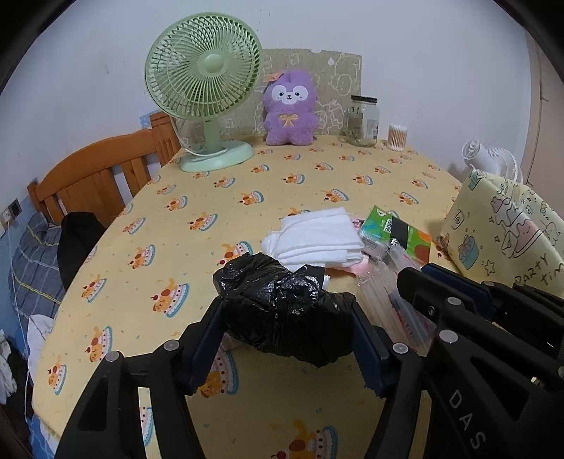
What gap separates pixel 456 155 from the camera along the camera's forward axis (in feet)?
2.032

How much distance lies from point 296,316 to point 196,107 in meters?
0.364

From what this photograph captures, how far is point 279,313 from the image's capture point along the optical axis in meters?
0.100

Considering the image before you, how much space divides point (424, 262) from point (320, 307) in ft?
0.406

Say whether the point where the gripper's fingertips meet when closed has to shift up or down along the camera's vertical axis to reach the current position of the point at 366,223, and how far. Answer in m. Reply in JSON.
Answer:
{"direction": "up", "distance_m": 0.056}

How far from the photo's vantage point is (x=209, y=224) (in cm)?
25.5

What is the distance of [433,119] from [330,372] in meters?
0.842

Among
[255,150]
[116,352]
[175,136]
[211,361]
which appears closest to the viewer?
[116,352]

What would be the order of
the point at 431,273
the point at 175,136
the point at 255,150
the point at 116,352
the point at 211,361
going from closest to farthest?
the point at 116,352, the point at 211,361, the point at 431,273, the point at 255,150, the point at 175,136

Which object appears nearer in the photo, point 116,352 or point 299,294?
point 116,352

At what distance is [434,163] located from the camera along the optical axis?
447mm

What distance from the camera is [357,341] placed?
93 mm

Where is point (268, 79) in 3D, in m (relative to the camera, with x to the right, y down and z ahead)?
(-0.042, -0.447, 0.455)

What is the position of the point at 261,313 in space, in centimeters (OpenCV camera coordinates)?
(-1.1, 3.2, 10.1)

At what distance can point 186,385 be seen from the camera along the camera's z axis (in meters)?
0.060

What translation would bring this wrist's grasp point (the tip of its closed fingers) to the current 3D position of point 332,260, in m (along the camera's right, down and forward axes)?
(0.035, -0.025, 0.023)

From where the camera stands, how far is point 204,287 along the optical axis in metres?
0.182

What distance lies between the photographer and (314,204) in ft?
0.914

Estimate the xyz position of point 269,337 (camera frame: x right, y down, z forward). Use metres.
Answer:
(-0.007, 0.045, 0.103)

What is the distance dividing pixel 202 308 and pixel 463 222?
0.852ft

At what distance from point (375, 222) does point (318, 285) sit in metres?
0.118

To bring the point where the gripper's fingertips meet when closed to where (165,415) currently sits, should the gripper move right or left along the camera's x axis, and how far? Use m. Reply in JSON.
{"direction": "left", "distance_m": 0.033}

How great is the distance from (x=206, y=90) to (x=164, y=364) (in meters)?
0.375

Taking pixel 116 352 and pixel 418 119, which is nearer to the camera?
pixel 116 352

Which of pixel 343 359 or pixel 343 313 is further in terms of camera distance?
pixel 343 359

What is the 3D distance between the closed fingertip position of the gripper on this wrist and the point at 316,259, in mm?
42

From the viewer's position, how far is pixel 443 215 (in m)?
0.259
